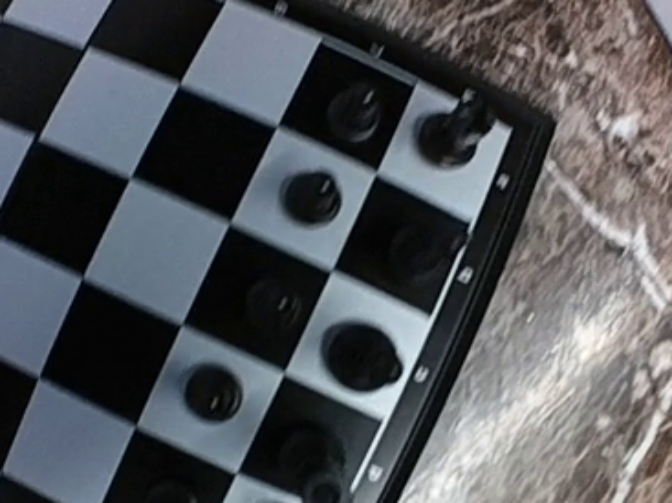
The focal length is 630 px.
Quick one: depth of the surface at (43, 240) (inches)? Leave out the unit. 6.5
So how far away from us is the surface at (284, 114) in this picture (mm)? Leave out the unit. 180
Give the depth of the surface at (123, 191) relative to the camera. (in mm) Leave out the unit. 171
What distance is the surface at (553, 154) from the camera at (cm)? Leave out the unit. 20.9
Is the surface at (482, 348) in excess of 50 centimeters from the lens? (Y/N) N.
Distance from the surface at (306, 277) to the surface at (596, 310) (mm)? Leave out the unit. 104
